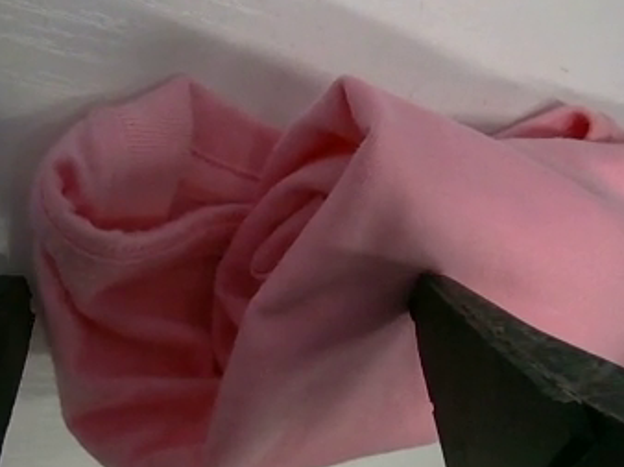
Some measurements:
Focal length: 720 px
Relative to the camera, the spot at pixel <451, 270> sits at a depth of fifteen centimetres.
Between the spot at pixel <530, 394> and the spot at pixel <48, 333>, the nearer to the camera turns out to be the spot at pixel <530, 394>.
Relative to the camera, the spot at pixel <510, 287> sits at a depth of seventeen centimetres.
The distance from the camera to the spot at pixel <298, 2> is fifteen centimetres.
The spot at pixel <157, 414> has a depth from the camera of fifteen centimetres.
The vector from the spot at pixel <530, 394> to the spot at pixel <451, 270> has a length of six centimetres.
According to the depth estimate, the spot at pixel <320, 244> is thirteen centimetres from the camera.
